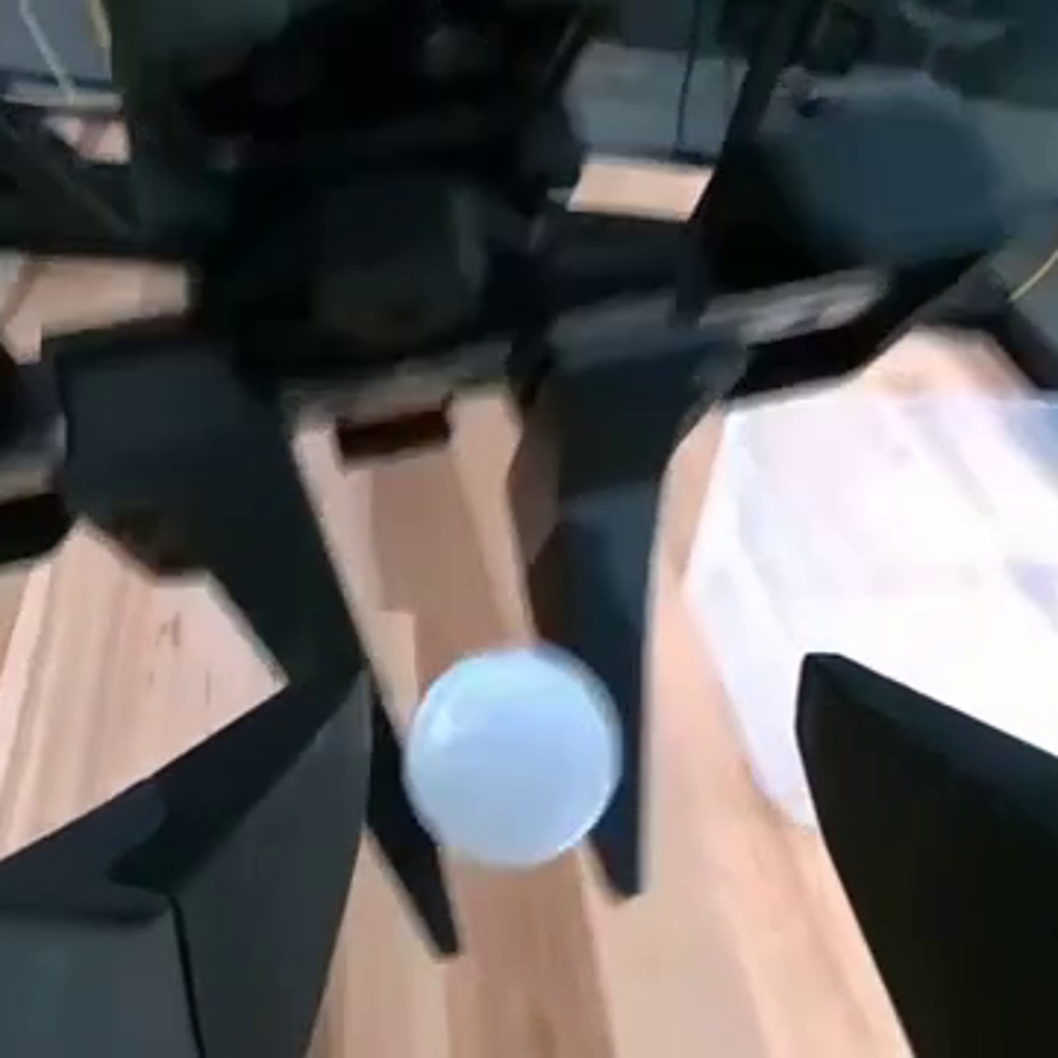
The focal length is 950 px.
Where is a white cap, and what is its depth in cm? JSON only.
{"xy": [509, 762], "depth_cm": 12.2}
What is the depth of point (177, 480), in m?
0.130
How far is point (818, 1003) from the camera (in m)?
0.265
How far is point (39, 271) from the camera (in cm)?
44.1
